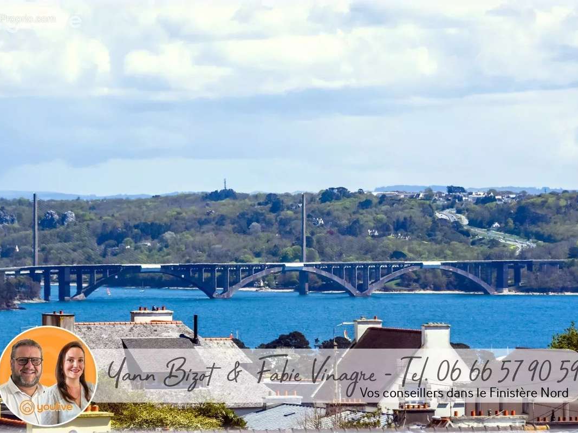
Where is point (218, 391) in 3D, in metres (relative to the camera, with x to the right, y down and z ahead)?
(-1.14, 2.82, 22.29)

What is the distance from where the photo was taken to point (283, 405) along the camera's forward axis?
69.5 ft

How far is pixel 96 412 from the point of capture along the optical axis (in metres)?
13.8

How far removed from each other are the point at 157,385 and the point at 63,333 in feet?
30.1

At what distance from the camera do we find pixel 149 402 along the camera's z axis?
20.3 m

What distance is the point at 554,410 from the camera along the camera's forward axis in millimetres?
18603

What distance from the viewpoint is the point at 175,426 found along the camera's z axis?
1748 centimetres

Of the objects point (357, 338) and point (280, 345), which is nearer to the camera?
point (357, 338)

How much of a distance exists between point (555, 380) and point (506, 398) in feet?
2.61

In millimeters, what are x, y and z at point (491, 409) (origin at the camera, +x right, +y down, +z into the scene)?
(2800, 2683, 19195)

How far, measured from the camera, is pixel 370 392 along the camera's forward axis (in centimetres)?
2163

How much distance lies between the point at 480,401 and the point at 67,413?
8.19 m

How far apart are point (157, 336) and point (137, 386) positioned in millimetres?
2973

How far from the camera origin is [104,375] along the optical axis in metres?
21.6

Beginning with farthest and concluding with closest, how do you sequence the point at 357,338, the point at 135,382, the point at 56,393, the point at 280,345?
the point at 280,345, the point at 357,338, the point at 135,382, the point at 56,393

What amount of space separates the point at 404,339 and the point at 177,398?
166 inches

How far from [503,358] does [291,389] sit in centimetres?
401

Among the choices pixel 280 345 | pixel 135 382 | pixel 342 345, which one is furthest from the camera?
pixel 280 345

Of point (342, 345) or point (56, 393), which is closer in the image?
point (56, 393)

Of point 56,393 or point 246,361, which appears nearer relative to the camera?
point 56,393

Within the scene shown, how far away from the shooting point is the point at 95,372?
43.8 ft

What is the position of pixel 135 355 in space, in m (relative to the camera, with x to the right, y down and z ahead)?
(-2.61, 2.37, 23.48)

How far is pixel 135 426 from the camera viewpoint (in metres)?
17.6
